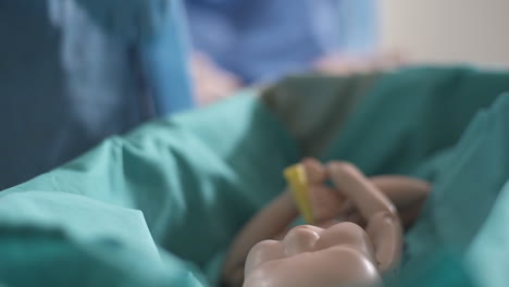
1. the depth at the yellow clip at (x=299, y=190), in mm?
Approx. 662 mm
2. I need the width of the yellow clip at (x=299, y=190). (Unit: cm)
Approx. 1.4 cm
